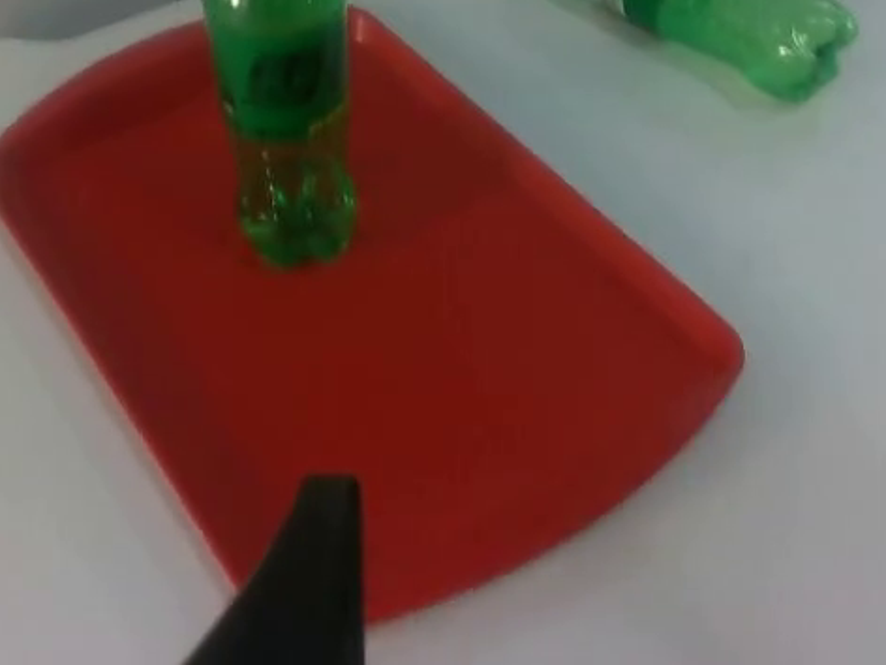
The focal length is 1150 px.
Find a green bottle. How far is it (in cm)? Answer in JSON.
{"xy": [280, 46], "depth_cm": 47.1}
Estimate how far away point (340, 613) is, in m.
0.083
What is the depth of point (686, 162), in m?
0.634
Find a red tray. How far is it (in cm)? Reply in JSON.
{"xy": [541, 386], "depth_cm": 53.1}
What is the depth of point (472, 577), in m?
0.459
